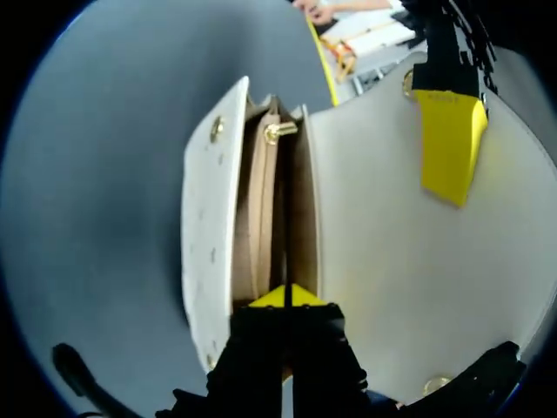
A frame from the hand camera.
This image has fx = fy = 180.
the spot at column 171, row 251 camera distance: 155 mm
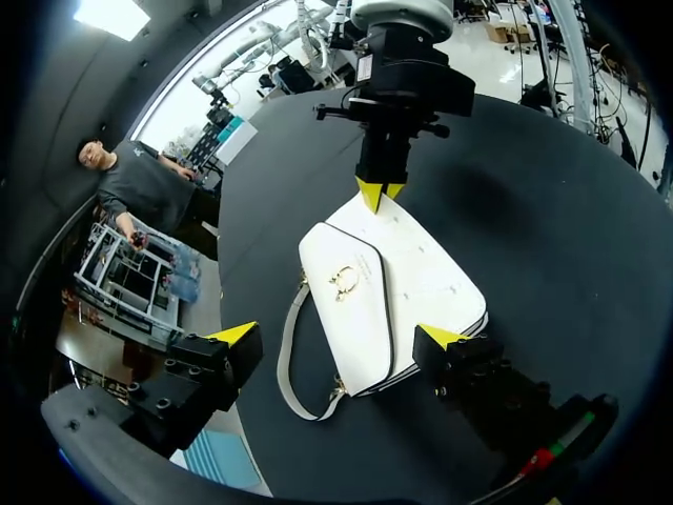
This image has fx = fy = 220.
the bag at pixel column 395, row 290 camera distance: 179 mm
